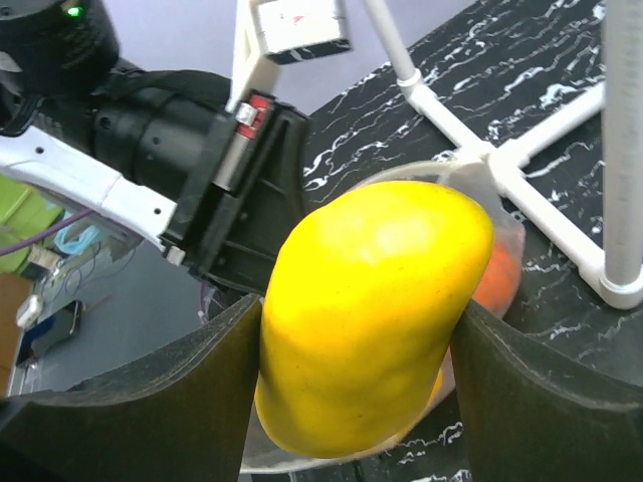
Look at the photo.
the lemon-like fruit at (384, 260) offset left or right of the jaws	right: 7 mm
